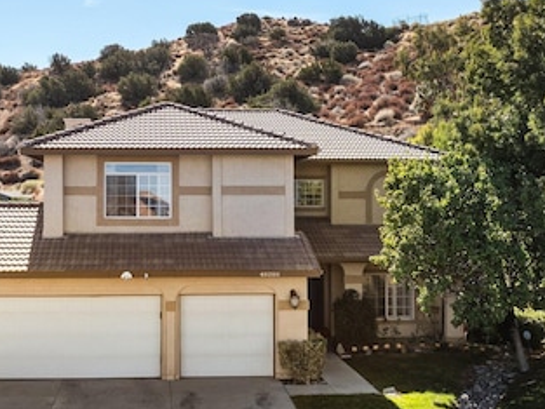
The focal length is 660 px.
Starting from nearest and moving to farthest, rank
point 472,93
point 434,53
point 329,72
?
1. point 472,93
2. point 434,53
3. point 329,72

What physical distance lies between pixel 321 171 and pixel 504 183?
6.18 meters

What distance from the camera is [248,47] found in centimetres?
7738

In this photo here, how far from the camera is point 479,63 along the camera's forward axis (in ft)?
71.1

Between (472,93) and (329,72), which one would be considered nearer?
(472,93)

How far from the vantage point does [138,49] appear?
78.0m

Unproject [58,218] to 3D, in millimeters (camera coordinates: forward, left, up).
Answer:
(17098, 5764, -365)

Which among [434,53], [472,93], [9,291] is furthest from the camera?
[434,53]

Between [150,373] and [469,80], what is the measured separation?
13.8 metres

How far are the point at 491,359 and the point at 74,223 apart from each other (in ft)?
40.6

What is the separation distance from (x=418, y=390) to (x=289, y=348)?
3266 millimetres

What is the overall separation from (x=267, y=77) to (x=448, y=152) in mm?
48574

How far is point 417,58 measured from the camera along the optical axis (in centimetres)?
5986

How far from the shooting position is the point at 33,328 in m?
15.8

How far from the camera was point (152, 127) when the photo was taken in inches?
739

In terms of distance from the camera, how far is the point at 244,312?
16908 millimetres

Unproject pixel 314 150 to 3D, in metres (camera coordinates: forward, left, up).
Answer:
(18.18, -1.09, 1.45)

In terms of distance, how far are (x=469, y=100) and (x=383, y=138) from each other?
308 centimetres

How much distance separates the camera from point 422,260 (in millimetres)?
16784

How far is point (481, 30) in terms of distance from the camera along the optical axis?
22.1 m

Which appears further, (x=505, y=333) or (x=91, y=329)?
(x=505, y=333)

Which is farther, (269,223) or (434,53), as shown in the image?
(434,53)

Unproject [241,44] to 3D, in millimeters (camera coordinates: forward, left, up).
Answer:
(79334, 3903, 19054)
